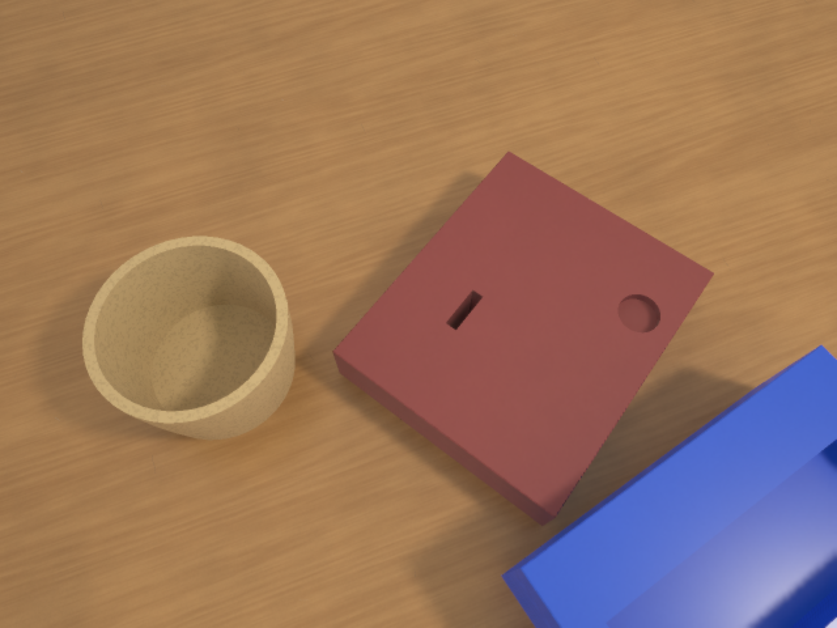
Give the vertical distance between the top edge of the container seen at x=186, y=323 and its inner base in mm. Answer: approx. 51mm
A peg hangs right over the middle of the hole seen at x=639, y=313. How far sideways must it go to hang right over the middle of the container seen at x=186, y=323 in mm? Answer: approx. 206mm
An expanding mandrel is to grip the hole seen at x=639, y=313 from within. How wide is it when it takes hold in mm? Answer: approx. 20mm
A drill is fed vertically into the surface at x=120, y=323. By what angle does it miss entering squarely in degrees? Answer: approx. 84 degrees
